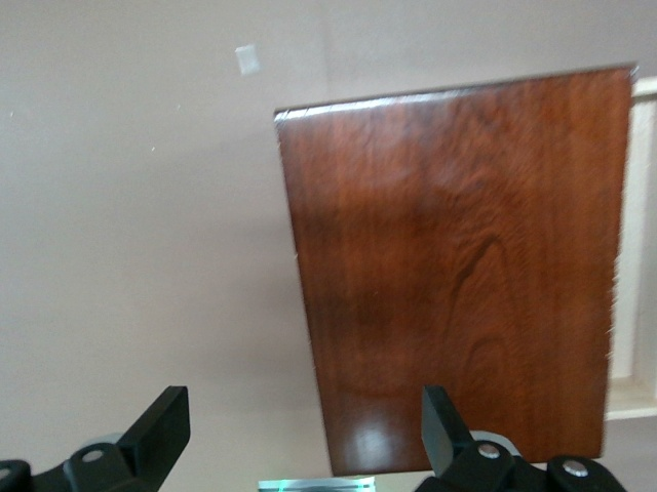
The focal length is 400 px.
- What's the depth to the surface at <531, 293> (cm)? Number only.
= 33
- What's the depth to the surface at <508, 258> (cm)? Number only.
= 32
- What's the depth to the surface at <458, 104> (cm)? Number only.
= 29
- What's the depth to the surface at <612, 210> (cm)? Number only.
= 30
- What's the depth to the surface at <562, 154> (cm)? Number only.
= 29
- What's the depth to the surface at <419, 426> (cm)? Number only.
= 37
